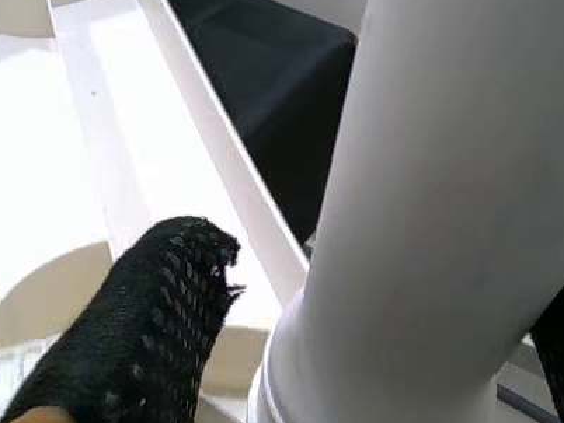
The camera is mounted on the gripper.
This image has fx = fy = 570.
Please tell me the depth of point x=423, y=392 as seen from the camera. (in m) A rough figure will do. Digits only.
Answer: 0.08
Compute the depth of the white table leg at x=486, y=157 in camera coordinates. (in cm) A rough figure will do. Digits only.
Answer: 5
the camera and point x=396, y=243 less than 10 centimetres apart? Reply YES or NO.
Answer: YES
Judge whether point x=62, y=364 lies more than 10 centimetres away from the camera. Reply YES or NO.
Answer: NO
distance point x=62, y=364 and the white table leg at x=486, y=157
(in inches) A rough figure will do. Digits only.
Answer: 2
